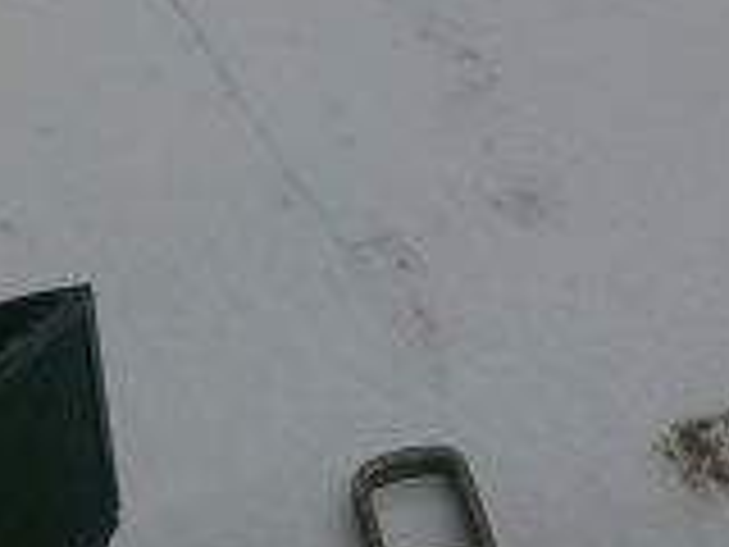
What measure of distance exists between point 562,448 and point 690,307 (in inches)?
1.86

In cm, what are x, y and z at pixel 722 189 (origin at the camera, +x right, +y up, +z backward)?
(8.6, 2.0, -23.0)

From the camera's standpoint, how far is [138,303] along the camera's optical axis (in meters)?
0.21

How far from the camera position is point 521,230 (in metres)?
0.22

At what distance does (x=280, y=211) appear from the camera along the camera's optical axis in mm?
224

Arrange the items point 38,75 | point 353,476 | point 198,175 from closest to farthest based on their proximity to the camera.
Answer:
point 353,476
point 198,175
point 38,75

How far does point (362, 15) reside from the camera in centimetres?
27.3

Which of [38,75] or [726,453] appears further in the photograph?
[38,75]

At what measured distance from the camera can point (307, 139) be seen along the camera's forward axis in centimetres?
23.9

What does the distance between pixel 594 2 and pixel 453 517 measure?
0.553 ft

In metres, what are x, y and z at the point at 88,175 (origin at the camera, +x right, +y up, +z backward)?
(-0.061, 0.022, -0.231)

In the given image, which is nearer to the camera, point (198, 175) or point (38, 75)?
point (198, 175)

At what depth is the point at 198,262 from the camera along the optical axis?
214 mm

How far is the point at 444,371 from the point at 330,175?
6.0 cm

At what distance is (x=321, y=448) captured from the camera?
184 millimetres

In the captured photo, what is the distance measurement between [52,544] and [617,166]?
0.18 m

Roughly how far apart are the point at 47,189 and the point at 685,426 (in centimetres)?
14.6

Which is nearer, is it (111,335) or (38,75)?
(111,335)

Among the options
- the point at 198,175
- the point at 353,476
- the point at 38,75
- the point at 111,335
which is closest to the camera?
the point at 353,476

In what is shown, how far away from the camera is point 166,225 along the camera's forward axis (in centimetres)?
22.1

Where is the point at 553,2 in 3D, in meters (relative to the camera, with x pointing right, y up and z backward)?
(0.055, 0.078, -0.280)

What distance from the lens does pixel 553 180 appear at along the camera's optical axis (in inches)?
9.13

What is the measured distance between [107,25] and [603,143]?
0.436ft
